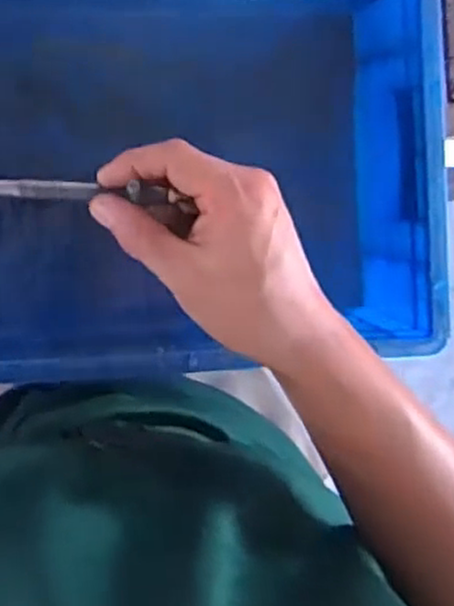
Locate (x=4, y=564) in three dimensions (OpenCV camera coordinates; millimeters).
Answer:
(-98, 112, 316)

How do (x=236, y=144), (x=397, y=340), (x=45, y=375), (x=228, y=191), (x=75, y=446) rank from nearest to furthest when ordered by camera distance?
(x=228, y=191), (x=75, y=446), (x=45, y=375), (x=397, y=340), (x=236, y=144)

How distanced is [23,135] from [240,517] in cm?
35.3

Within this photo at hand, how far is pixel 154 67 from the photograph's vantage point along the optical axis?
0.57 metres

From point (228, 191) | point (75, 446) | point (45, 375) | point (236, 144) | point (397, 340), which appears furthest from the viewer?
point (236, 144)

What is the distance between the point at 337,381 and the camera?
0.37 m

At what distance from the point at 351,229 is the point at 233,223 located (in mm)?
281

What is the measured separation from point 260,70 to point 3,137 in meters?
0.23

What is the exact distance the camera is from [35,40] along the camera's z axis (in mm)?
536

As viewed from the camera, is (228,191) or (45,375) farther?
(45,375)

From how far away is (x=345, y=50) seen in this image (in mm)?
599

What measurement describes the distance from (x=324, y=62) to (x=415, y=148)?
0.11 metres

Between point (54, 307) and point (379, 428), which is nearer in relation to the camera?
point (379, 428)

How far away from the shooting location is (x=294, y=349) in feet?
1.21

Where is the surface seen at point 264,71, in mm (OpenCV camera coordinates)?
(33, -195, 570)

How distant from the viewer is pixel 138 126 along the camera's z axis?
23.35 inches

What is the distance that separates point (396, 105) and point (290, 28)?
0.11m

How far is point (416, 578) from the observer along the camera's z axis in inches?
15.40

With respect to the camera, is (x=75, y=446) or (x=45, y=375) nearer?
(x=75, y=446)

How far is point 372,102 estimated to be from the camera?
58.4 centimetres

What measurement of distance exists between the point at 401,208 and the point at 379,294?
8.4 cm

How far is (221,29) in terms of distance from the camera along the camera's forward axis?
0.56 metres

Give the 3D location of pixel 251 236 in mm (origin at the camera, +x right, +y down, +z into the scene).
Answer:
(12, -34, 354)
